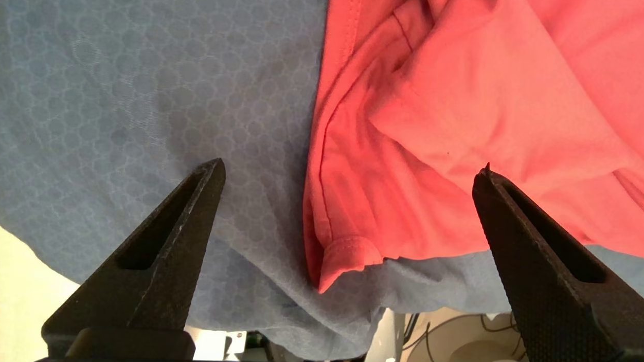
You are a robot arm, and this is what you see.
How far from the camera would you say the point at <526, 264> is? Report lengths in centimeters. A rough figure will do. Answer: 9
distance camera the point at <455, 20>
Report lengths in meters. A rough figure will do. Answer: 0.13
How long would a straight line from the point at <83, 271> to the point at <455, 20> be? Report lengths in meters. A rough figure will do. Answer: 0.22
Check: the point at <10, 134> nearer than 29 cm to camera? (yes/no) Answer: yes
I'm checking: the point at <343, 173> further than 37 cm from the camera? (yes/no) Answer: no
